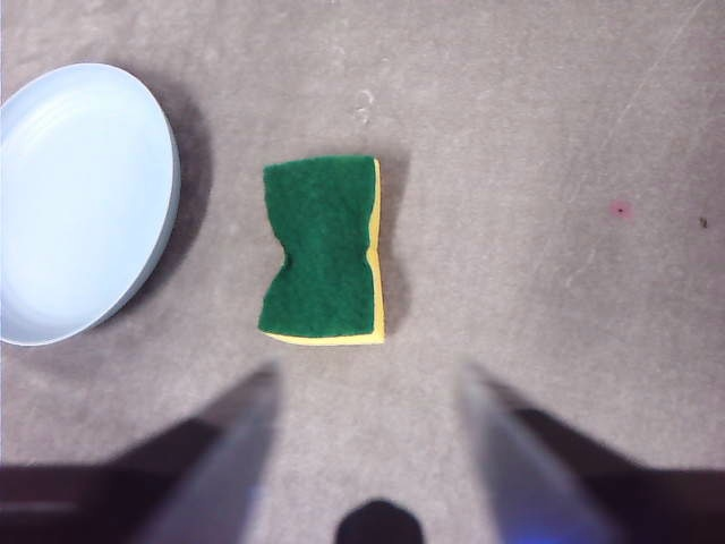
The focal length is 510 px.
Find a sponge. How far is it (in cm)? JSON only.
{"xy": [323, 251], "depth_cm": 27.2}
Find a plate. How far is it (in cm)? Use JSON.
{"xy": [79, 198], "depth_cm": 37.3}
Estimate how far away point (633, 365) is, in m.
0.248
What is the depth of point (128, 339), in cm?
34.4
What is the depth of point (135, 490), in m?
0.064
